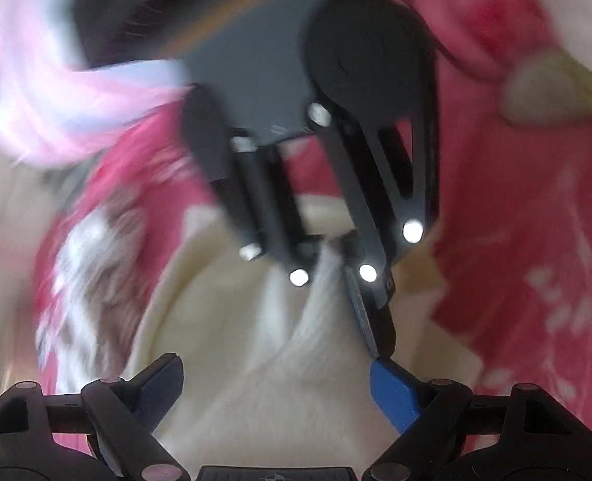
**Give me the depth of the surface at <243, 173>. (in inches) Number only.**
6.4

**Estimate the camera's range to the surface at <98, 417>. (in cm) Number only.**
7.4

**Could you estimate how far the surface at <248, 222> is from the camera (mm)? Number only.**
170

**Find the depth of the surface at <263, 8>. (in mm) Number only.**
118

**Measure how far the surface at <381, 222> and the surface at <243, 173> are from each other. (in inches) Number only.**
2.6

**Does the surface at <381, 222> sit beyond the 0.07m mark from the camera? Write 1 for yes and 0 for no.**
1

